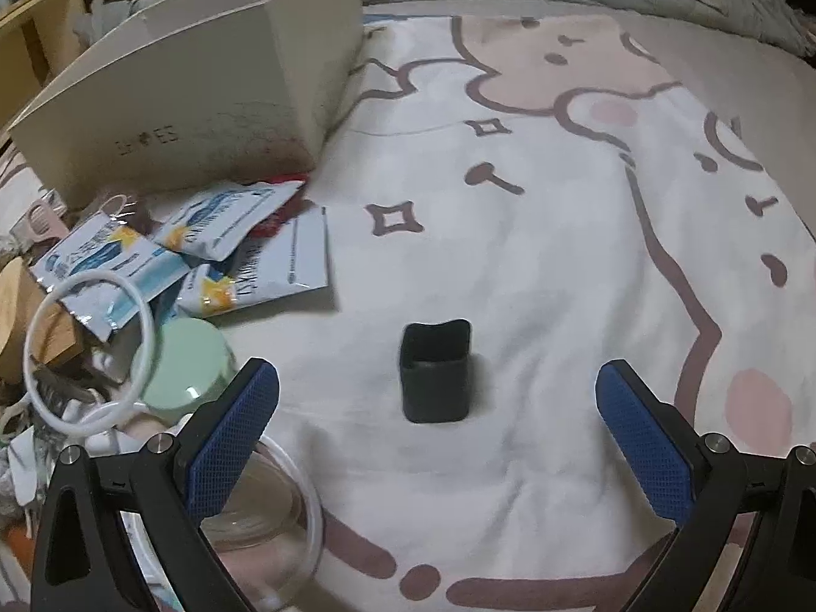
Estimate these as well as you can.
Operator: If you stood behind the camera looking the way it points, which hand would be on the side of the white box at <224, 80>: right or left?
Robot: left
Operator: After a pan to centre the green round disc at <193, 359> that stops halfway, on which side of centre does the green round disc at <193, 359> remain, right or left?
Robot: left
